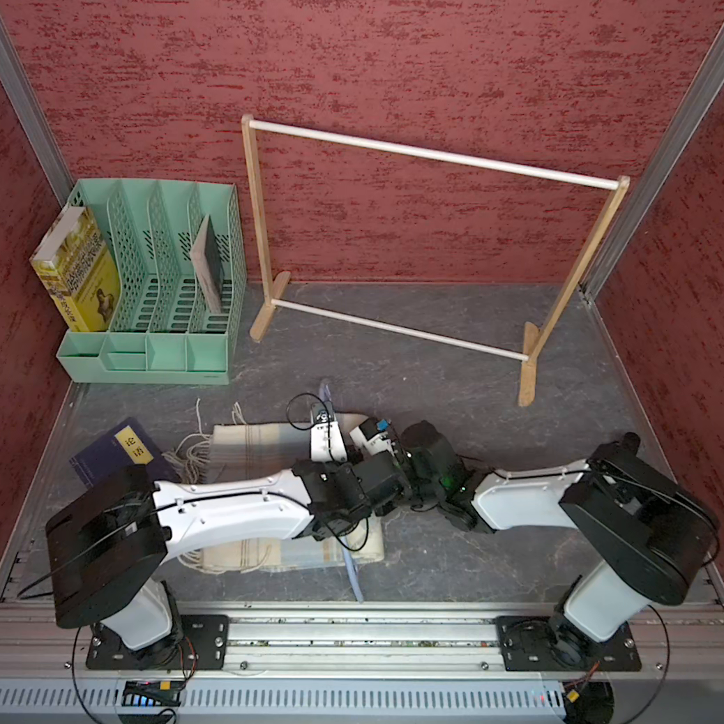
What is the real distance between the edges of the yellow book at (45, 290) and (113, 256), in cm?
17.0
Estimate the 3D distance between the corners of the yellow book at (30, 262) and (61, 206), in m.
0.144
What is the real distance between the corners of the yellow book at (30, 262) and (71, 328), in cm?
15.7
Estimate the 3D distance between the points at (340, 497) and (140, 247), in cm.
83.1
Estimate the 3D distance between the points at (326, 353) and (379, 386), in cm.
14.2
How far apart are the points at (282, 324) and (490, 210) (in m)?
0.528
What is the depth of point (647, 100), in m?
0.917
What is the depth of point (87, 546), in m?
0.456
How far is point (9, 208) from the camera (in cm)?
88.7
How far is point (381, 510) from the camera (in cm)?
76.2
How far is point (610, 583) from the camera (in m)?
0.547
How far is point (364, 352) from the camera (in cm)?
111.3
